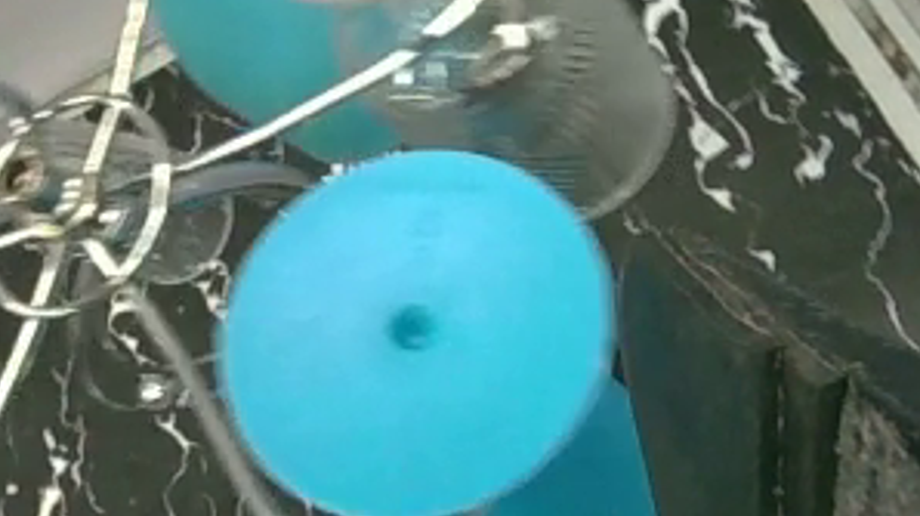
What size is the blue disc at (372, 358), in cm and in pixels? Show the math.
True size ≈ 7.5 cm
Edge pixels: (239, 425), (598, 245)
Size in pixels = √((598 − 239)² + (425 − 245)²) = 402 px
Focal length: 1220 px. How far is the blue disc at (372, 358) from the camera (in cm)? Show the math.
Distance from the camera = focal length × true size ÷ size in pixels = 1220 × 7.5 ÷ 402 = 22.8 cm
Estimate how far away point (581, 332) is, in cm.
21.6
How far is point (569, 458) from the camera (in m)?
0.273
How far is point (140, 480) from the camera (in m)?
0.617
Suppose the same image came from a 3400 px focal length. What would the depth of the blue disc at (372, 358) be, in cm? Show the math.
Distance from the camera = focal length × true size ÷ size in pixels = 3400 × 7.5 ÷ 402 = 63.4 cm
